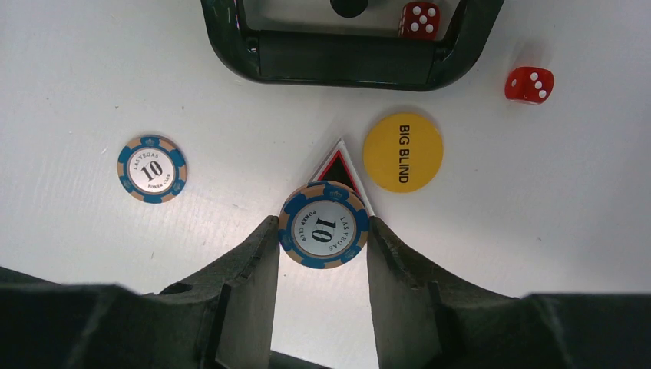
**Estimate, in the real 3D scene, the distance from the triangular marker at (338, 157) to the surface at (622, 263).
A) 8.2in
B) 12.7in**
A) 8.2in

**Estimate, in the real 3D scene, the distance from the surface at (300, 184) to the yellow Big Blind button at (403, 152).
A) 5.1in
B) 1.8in
C) 3.6in
D) 2.5in**
D) 2.5in

**Estimate, in the real 3D scene, the distance from the tabletop at (537, 231) to the surface at (491, 304).
A) 8.3in
B) 4.4in**
A) 8.3in

**Estimate, in the real 3D scene, the distance from the surface at (89, 317) to the surface at (299, 121).
A) 25.2in
B) 10.4in
C) 6.7in
D) 16.2in**
C) 6.7in

**Estimate, in the real 3D scene, the distance from the surface at (234, 42) to the surface at (408, 193).
A) 2.6in
B) 5.1in
C) 10.0in
D) 1.3in**
B) 5.1in

**How far from the camera would you say the yellow Big Blind button at (403, 152) is?
A) 24.5in
B) 16.7in
C) 7.7in
D) 11.3in**
C) 7.7in

